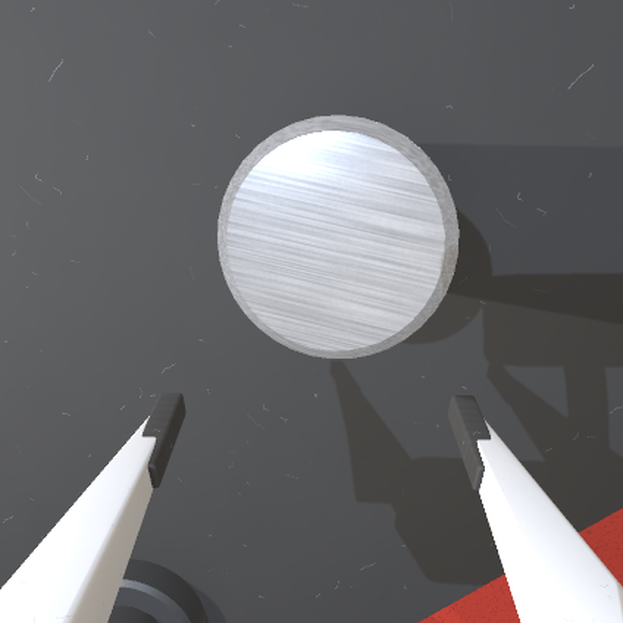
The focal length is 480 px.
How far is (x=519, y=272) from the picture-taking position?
0.239m

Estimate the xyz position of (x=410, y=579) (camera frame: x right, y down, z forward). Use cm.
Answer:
(6.3, 17.1, 30.0)

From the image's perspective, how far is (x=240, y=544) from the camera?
31.3 centimetres

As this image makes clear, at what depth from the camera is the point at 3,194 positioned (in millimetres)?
271

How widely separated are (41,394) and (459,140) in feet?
0.931

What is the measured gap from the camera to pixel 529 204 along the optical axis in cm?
23.0

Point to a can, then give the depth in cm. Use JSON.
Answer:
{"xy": [338, 237], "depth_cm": 12.6}

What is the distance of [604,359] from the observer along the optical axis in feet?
0.801

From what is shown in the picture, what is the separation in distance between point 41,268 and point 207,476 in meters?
0.158

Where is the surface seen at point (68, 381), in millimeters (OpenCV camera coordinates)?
(-149, 43, 298)

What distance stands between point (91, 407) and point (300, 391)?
13.3 centimetres

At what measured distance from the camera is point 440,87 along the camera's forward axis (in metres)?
0.222

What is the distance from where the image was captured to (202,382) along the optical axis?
28.4cm

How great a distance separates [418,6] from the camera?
215mm
